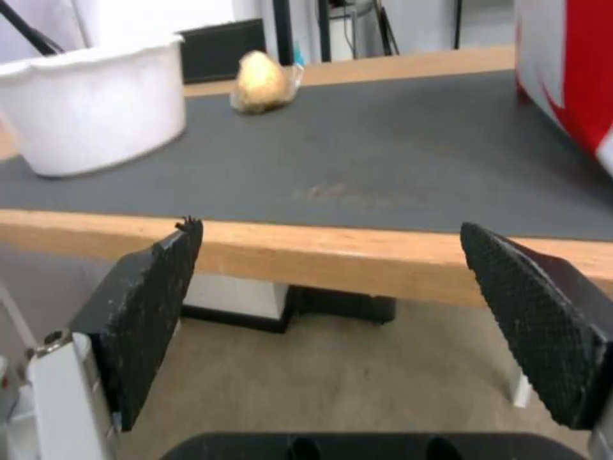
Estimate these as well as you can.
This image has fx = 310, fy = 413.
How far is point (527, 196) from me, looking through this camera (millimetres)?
218
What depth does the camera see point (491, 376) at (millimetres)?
1012
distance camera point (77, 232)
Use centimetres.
28.5
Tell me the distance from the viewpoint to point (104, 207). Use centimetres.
30.6
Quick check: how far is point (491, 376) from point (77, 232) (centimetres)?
114.5
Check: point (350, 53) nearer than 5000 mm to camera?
yes
